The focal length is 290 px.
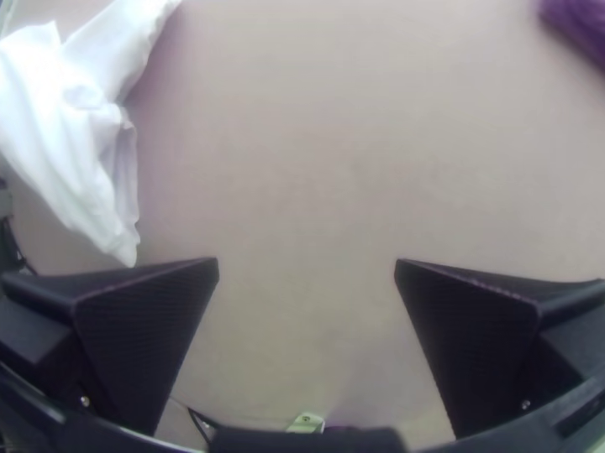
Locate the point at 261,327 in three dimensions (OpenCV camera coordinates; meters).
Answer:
(-0.035, 0.087, 0.235)

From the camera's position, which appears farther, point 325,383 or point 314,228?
point 325,383

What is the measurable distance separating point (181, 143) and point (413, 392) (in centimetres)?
29.6

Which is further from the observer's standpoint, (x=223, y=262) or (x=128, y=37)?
(x=223, y=262)

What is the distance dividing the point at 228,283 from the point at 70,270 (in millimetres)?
270

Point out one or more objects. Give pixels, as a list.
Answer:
- shirt [55,110]

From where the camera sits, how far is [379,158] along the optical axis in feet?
0.59

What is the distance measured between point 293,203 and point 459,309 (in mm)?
146

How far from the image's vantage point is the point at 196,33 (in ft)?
0.60

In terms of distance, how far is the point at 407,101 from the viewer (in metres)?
0.17

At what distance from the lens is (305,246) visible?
206 mm

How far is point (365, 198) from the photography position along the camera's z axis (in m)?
0.19

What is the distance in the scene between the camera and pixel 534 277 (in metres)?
0.17

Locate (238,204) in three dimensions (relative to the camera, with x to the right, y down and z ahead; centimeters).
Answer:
(-4.8, -1.6, 21.0)

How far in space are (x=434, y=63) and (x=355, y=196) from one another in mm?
107

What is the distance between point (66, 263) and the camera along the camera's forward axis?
0.30 meters

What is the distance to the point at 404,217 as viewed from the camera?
0.607ft
